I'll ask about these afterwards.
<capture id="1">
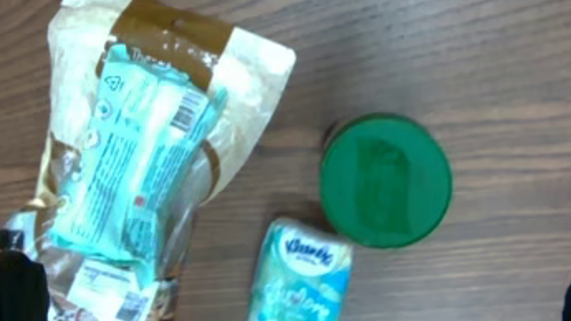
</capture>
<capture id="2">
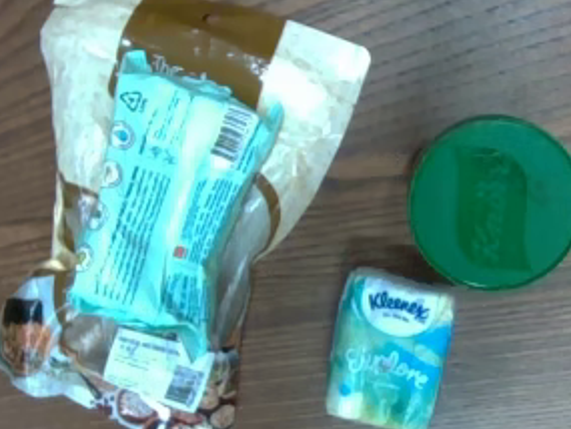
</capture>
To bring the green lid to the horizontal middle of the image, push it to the left.
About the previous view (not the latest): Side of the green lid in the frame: right.
